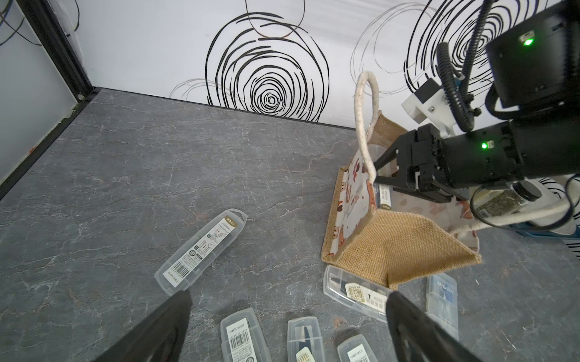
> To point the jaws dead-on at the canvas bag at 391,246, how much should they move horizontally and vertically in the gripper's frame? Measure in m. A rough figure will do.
right 0.14, down 0.11
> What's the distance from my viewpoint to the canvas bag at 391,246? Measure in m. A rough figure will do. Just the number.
0.28
